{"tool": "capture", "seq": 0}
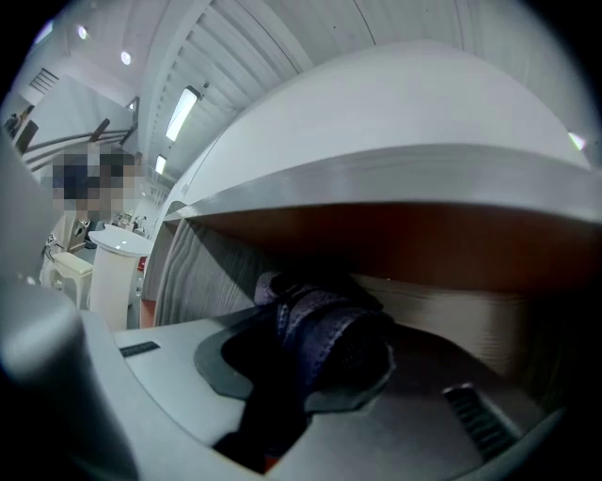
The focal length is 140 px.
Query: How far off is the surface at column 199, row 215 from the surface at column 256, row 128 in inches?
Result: 29.0 inches
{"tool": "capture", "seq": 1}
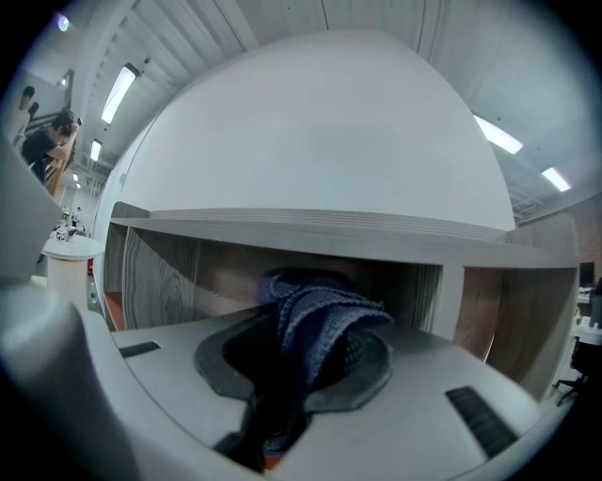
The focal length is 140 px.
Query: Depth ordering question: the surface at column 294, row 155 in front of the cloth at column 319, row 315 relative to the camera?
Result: No
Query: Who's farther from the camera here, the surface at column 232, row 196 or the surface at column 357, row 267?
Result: The surface at column 232, row 196
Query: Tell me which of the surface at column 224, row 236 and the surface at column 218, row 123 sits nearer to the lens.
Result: The surface at column 224, row 236
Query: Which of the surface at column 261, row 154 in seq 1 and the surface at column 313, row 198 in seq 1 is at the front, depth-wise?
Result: The surface at column 313, row 198 in seq 1
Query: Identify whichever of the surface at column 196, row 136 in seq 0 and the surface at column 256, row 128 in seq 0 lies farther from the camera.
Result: The surface at column 196, row 136 in seq 0
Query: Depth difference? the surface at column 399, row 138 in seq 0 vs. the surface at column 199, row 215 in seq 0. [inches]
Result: 4.0 inches
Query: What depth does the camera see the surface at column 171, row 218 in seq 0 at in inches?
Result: 5.6 inches
